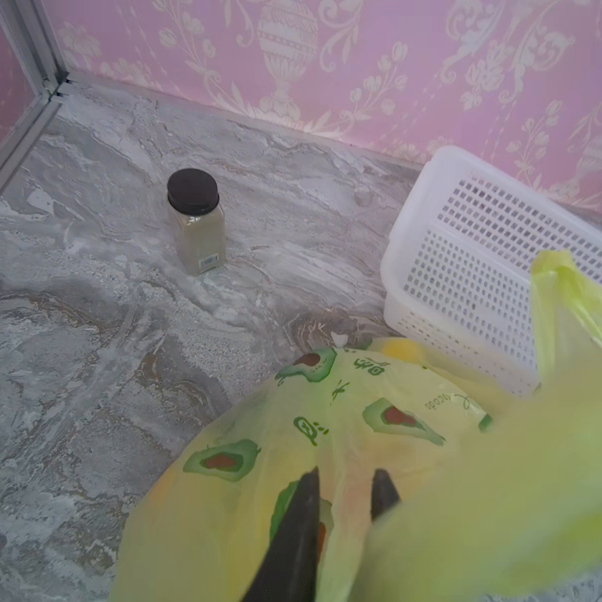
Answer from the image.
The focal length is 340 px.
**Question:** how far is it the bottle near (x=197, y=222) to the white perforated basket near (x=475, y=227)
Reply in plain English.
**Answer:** Roughly 381 millimetres.

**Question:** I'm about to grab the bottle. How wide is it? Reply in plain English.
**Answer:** About 46 millimetres across.

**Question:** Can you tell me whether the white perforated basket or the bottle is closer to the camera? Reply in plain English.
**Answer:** The bottle is nearer.

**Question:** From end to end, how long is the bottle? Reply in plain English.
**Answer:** Best guess, 103 millimetres.

